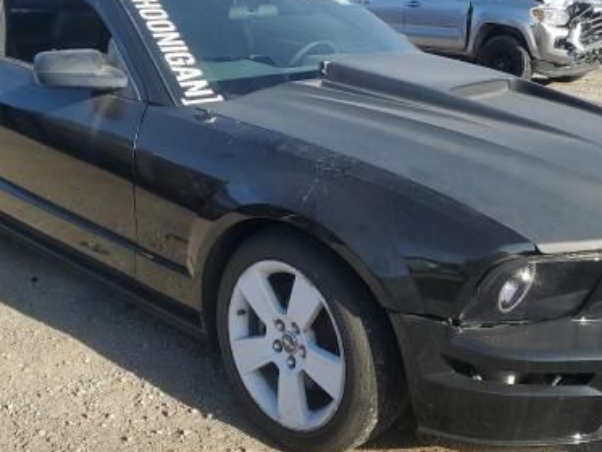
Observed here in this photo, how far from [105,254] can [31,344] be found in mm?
563

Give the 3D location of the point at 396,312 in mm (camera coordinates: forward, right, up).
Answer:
(2301, 270, -244)

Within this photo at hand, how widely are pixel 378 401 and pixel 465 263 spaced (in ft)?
1.81

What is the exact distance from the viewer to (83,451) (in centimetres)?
282

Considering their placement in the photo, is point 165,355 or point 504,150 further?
point 165,355

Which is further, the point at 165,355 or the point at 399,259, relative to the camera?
the point at 165,355

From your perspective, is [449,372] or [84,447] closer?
[449,372]

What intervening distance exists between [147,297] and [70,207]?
590mm

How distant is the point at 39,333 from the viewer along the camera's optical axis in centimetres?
363

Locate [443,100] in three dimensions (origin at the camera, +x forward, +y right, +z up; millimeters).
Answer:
(3075, 541, 477)

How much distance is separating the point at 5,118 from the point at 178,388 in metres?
1.53

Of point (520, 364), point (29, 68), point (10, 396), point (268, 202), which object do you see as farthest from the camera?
point (29, 68)

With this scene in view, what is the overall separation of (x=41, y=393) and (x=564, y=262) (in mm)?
2045

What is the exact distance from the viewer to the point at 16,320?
3.75 m

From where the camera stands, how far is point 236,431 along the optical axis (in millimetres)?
2904

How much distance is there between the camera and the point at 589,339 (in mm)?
2195

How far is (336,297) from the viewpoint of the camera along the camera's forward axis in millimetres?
2420

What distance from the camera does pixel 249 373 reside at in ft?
9.27

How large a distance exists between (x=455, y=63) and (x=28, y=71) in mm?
1964

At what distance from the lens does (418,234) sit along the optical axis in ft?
7.40

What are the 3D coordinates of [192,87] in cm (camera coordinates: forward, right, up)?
(309, -41, 52)

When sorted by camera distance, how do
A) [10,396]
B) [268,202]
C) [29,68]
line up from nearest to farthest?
[268,202] → [10,396] → [29,68]

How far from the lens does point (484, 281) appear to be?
2.17 metres
